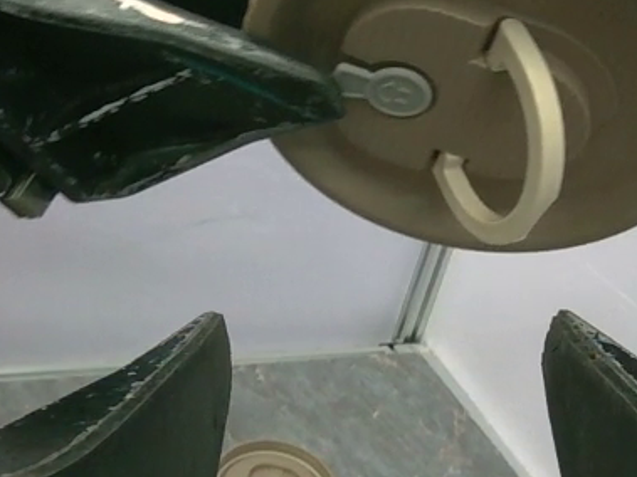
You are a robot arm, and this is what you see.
what is distance of the spot at pixel (308, 434) to the camera
Measure in inches.
Answer: 30.5 in
Which is nearest the camera out of the spot at pixel (436, 24) and the spot at pixel (417, 445)?
Answer: the spot at pixel (436, 24)
How far does the spot at pixel (508, 79) lie from the point of view of this shot (inches)?
Answer: 6.2 in
